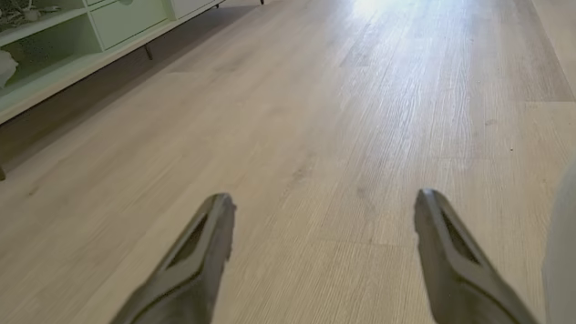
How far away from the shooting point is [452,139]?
106.7 cm

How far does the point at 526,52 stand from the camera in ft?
4.674

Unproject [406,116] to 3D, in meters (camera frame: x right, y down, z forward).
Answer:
(0.322, -0.124, 1.204)

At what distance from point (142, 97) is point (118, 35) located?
229 millimetres

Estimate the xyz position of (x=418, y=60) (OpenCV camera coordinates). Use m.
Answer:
(0.453, -0.351, 1.526)

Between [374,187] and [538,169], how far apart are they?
0.343 metres

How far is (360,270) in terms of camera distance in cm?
77.5

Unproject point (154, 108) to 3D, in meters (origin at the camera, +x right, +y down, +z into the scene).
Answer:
(-0.449, -0.181, 1.556)

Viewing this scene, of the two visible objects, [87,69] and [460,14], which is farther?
[460,14]

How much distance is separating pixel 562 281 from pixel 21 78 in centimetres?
152.4

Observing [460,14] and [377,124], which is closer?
[377,124]

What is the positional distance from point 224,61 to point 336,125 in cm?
79.7

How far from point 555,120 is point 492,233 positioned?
457 mm

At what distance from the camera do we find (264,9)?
2.505 meters

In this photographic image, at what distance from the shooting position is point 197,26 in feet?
7.864

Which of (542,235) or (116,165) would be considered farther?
(116,165)

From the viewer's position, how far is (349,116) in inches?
49.31

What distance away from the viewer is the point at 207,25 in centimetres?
240.3

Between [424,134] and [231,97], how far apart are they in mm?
681

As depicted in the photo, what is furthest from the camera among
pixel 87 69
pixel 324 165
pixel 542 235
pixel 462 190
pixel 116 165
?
pixel 87 69

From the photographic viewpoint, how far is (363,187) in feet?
3.183

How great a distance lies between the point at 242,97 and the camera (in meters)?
1.500

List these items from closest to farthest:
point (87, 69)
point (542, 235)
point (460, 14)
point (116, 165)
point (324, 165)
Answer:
point (542, 235), point (324, 165), point (116, 165), point (87, 69), point (460, 14)
